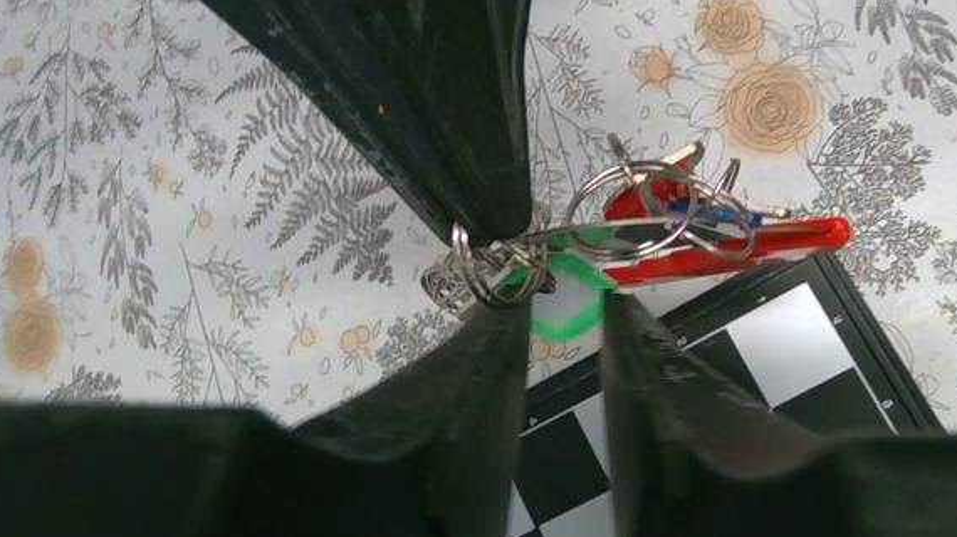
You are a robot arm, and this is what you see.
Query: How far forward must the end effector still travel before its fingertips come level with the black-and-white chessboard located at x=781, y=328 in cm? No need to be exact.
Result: 7 cm
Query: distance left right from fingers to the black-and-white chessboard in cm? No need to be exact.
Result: Right: 8 cm
